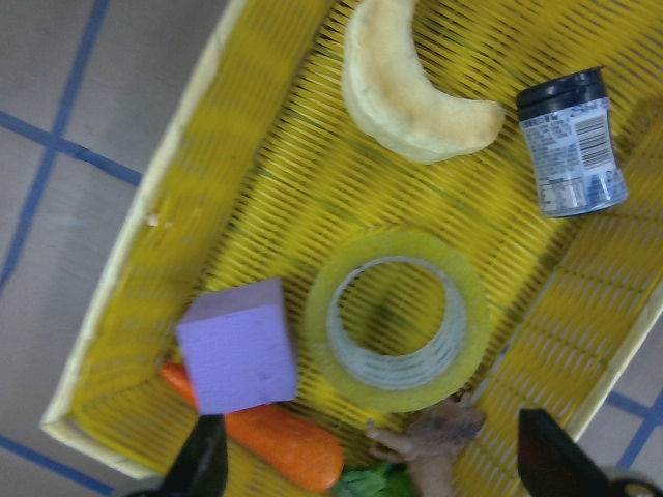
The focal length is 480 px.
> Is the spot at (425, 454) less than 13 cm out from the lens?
No
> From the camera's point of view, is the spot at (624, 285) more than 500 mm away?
No
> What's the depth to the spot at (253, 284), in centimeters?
That's 32.0 cm.
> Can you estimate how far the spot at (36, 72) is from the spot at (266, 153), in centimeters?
Just about 17.0 cm.
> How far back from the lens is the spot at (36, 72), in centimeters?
Looks like 32.9 cm.
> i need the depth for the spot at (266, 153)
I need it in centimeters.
About 32.0 cm from the camera.
